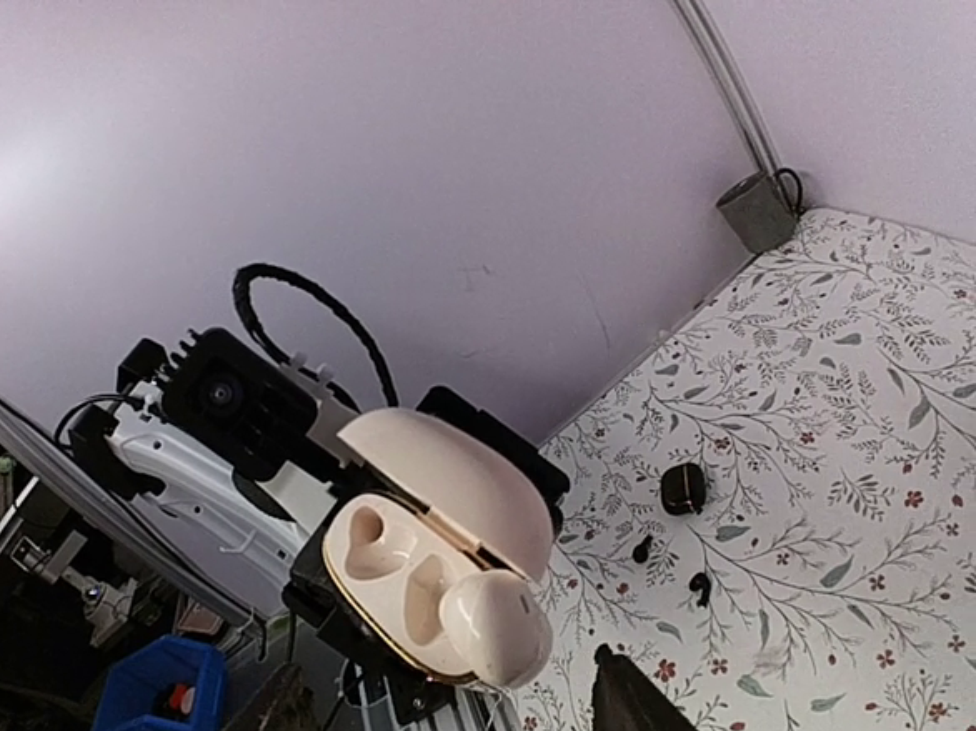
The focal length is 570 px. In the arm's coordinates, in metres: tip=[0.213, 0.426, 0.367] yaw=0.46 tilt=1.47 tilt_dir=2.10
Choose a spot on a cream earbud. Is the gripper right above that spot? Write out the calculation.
Cream earbud: pixel (497, 625)
Spot straight below the gripper: (452, 687)
Error right in the image: about 0.017 m
Error up in the image: about 0.001 m
Image right, in the arm's axes = (cos(yaw), sin(yaw)) = (cos(0.46), sin(0.46)) = (0.896, 0.444)
Image up, in the arm's axes = (-sin(yaw), cos(yaw)) = (-0.444, 0.896)
Move = error right * image right + error up * image up = 0.017 * (0.896, 0.444) + 0.001 * (-0.444, 0.896) = (0.015, 0.008) m
Goal = tip + move = (0.213, 0.426) + (0.015, 0.008) = (0.228, 0.434) m
Distance to move = sqrt(0.015^2 + 0.008^2) = 0.017 m
Lined up (within 0.02 m)? 0.017 < 0.02, so yes
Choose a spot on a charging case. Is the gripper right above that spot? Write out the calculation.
Charging case: pixel (467, 515)
Spot straight below the gripper: (452, 687)
Error right in the image: about 0.020 m
Error up in the image: about 0.015 m
Image right, in the arm's axes = (cos(yaw), sin(yaw)) = (cos(0.46), sin(0.46)) = (0.896, 0.444)
Image up, in the arm's axes = (-sin(yaw), cos(yaw)) = (-0.444, 0.896)
Move = error right * image right + error up * image up = 0.020 * (0.896, 0.444) + 0.015 * (-0.444, 0.896) = (0.011, 0.022) m
Goal = tip + move = (0.213, 0.426) + (0.011, 0.022) = (0.224, 0.448) m
Distance to move = sqrt(0.011^2 + 0.022^2) = 0.025 m
Lined up (within 0.02 m)? 0.025 >= 0.02, so no
